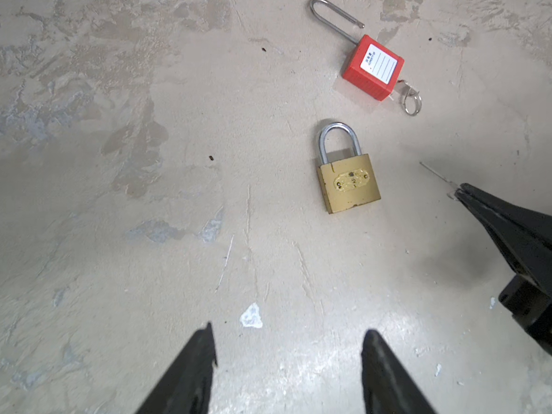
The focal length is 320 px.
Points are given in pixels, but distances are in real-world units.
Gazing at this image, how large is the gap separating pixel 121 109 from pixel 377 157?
0.731 ft

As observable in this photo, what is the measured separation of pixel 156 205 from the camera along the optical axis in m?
0.247

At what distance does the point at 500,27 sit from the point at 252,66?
303 mm

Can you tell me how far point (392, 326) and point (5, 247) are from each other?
0.295 metres

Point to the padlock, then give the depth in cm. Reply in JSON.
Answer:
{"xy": [347, 182], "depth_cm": 26.2}

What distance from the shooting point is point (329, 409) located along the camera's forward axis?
10.27 inches

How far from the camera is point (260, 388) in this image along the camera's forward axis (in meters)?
0.252

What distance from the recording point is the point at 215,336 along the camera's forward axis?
248 millimetres

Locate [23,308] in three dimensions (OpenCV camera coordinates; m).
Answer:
(-0.167, 0.061, 0.226)

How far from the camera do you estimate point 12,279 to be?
0.740 ft

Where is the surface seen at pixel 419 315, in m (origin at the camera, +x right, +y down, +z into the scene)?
(0.126, 0.087, 0.283)

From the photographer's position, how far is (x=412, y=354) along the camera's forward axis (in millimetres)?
278

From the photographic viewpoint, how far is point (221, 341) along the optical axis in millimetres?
249

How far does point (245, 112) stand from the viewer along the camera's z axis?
0.267 meters

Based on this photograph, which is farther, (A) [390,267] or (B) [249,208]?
(A) [390,267]

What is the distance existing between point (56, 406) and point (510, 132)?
0.453 metres

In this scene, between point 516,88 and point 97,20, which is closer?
point 97,20

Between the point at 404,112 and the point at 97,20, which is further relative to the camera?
the point at 404,112
